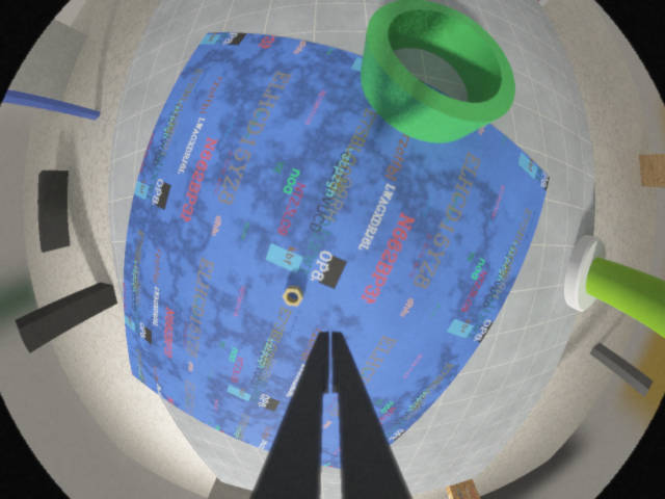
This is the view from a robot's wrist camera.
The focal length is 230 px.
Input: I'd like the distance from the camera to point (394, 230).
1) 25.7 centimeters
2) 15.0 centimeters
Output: 2)
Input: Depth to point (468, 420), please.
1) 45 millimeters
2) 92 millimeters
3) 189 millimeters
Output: 3)
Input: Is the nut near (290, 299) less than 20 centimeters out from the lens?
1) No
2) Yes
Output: 2)
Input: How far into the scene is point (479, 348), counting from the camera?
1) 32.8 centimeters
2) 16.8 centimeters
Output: 2)
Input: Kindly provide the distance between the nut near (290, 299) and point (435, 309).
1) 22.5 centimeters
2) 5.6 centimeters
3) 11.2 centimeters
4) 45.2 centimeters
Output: 3)
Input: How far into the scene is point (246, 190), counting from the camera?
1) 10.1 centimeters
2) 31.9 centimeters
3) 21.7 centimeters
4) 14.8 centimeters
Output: 4)
